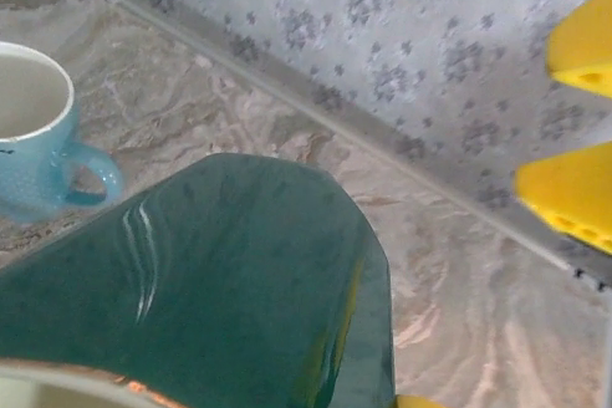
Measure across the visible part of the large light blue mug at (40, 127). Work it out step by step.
Real span ≈ 11.6 cm
Endpoints: (40, 52), (40, 220)
Apparent span = 220 − 52 = 168 px
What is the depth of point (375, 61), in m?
0.527
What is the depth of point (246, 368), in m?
0.064
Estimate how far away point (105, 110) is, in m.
0.431
